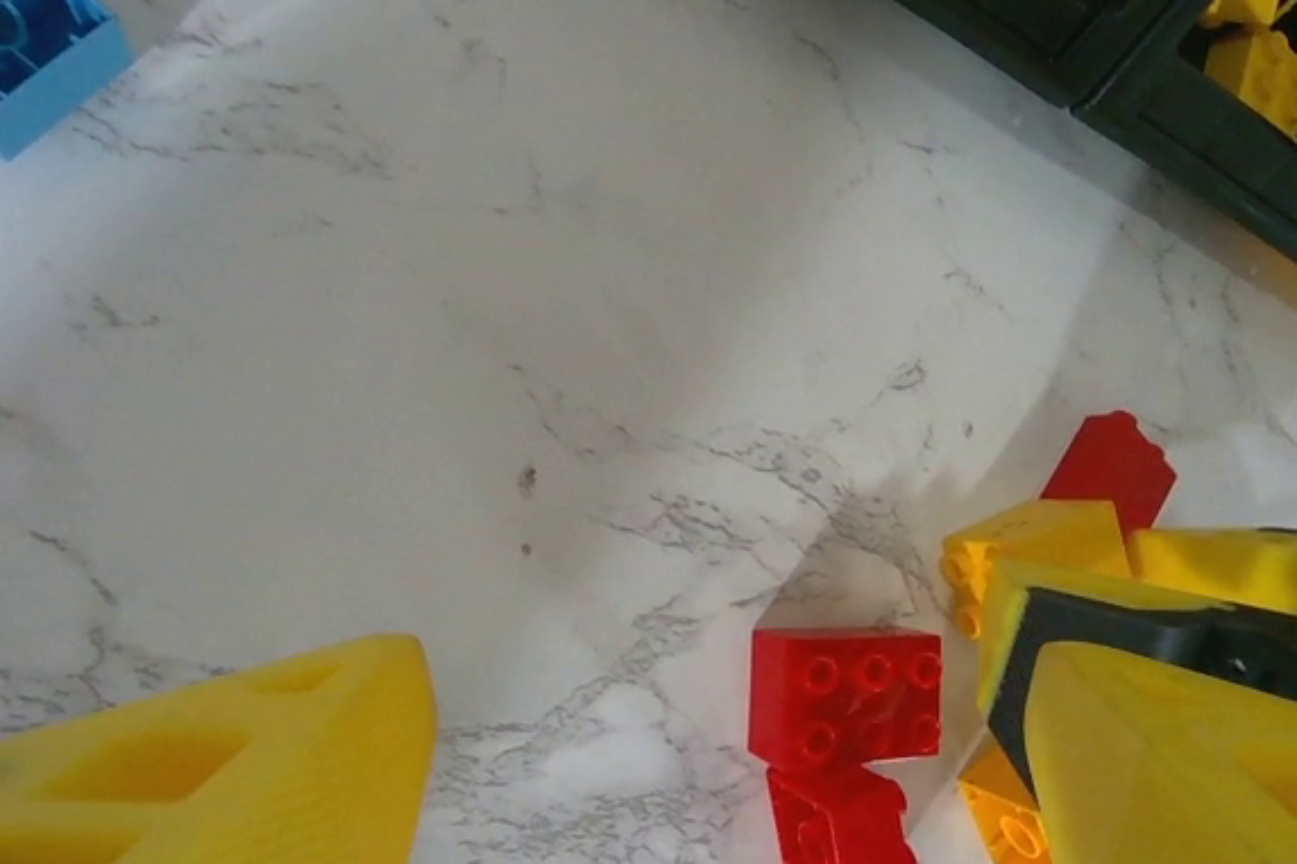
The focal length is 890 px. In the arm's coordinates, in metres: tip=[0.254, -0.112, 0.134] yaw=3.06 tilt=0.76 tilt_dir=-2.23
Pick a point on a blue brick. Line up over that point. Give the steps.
Blue brick: pixel (46, 37)
Going straight down, the gripper lands at: (484, 580)
Error right in the image: about -0.089 m
Error up in the image: about 0.104 m
Image right, in the arm's axes = (cos(yaw), sin(yaw)) = (cos(3.06), sin(3.06)) = (-0.997, 0.082)
Image up, in the arm's axes = (-sin(yaw), cos(yaw)) = (-0.082, -0.997)
Move = error right * image right + error up * image up = -0.089 * (-0.997, 0.082) + 0.104 * (-0.082, -0.997) = (0.080, -0.111) m
Target = tip + move = (0.254, -0.112) + (0.080, -0.111) = (0.334, -0.223) m
Distance to move = sqrt(0.080^2 + (-0.111)^2) = 0.137 m
Lined up before the move (within 0.02 m)? 0.137 >= 0.02, so no
